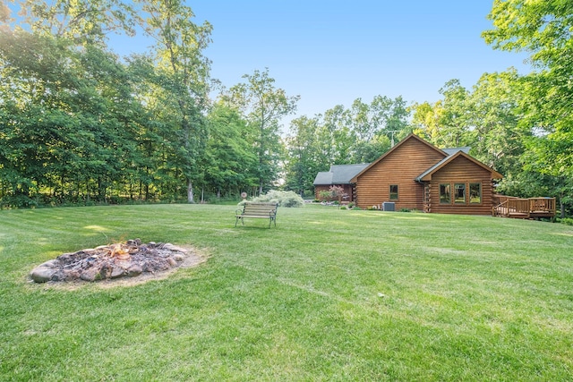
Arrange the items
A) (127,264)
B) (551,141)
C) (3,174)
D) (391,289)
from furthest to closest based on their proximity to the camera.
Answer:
(3,174)
(551,141)
(127,264)
(391,289)

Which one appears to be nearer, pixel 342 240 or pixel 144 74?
pixel 342 240

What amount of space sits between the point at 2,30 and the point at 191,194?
16200 millimetres

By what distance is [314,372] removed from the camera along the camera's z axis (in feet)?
6.66

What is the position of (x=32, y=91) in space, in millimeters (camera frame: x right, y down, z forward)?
(-17529, -6863, 16578)

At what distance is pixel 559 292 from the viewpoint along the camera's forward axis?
3443 millimetres

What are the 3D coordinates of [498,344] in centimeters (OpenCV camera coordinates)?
(207, 150, 234)

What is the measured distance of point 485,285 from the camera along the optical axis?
3719 mm

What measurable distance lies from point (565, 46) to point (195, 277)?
13244 millimetres

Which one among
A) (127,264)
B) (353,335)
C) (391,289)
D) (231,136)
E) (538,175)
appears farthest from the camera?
(231,136)

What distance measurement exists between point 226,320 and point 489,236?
8394 mm

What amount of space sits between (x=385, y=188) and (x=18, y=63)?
27.1 metres

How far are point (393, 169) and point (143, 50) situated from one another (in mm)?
26243

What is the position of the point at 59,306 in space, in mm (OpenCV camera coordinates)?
(-2945, 1499, 3115)

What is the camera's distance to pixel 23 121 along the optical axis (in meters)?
14.4

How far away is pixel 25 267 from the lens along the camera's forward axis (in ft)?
14.7

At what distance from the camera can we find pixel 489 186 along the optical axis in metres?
16.0

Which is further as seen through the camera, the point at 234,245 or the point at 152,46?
the point at 152,46

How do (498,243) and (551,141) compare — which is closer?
(498,243)

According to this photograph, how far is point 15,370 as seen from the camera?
2041 mm

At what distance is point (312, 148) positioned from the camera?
47.2m

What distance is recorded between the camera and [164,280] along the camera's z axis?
3.98 metres

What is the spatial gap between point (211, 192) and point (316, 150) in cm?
2323
